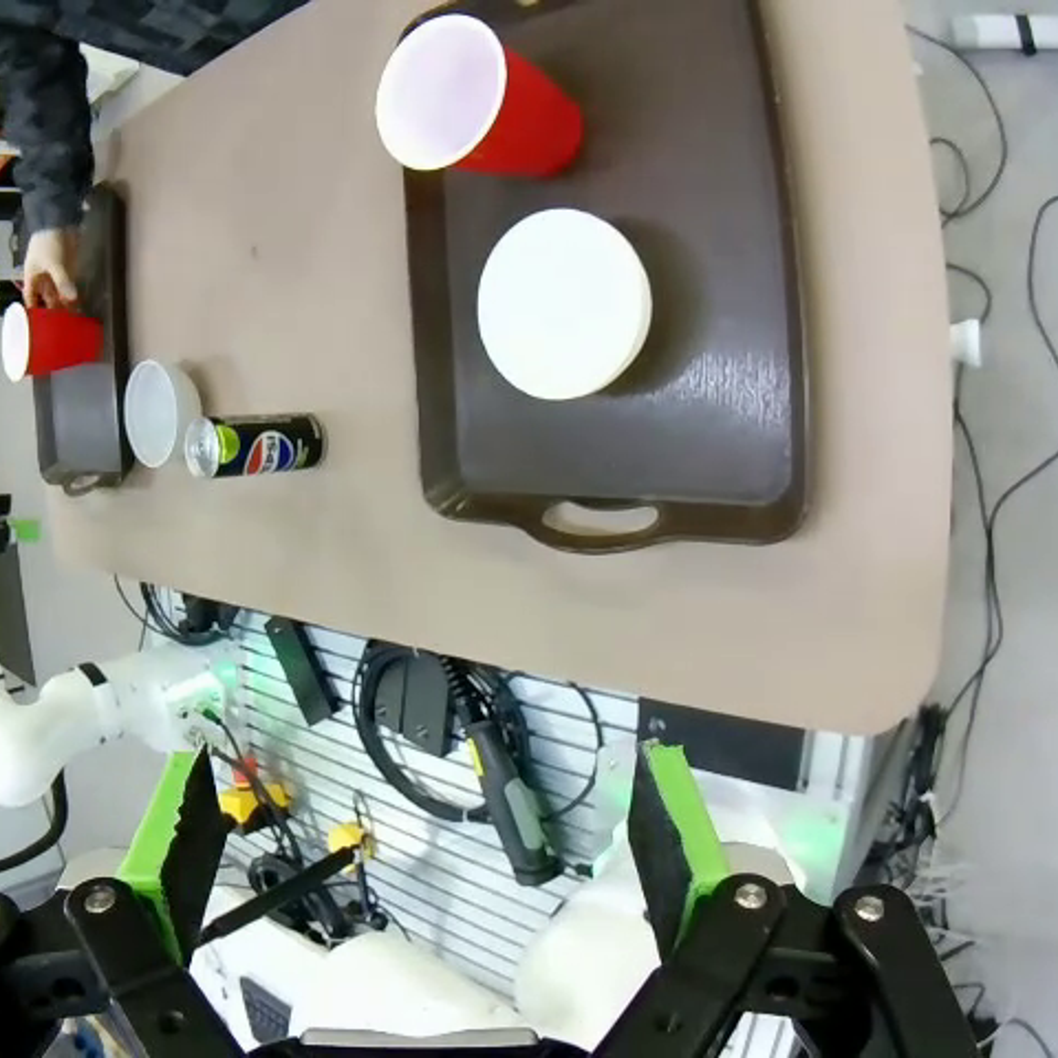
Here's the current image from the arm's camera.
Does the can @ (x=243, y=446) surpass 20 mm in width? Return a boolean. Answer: True
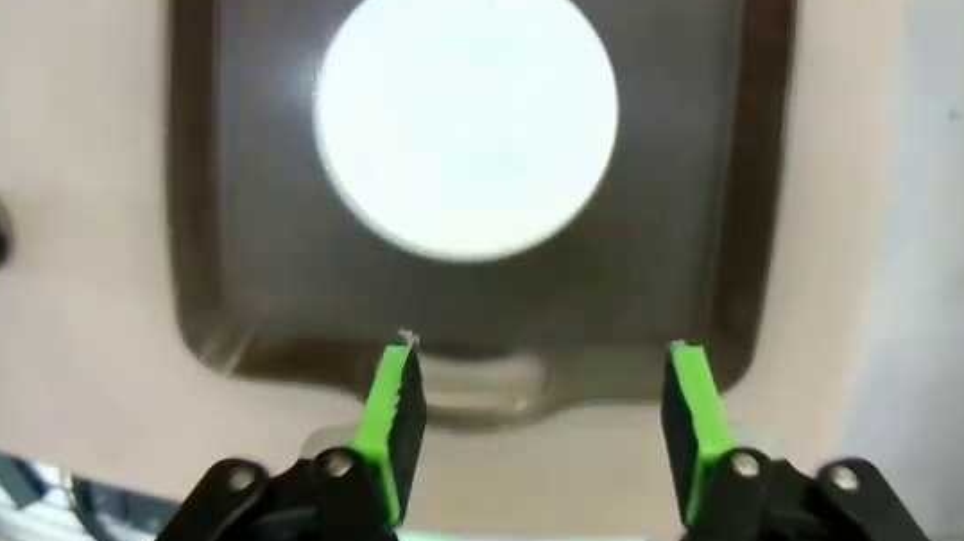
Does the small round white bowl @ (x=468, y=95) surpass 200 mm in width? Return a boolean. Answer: False
